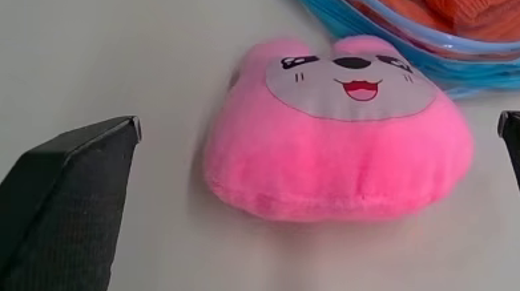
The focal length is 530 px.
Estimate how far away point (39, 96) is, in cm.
22.0
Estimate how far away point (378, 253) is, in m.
0.20
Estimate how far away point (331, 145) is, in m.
0.17
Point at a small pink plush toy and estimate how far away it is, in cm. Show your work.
Pixel: (345, 133)
Opposite edges: (212, 131), (466, 126)
Apparent size = √((466 - 212)² + (131 - 126)²) = 254 px
True size ≈ 8.8 cm
Depth = focal length · true size / apparent size = 530 · 8.8 / 254 = 18.4 cm
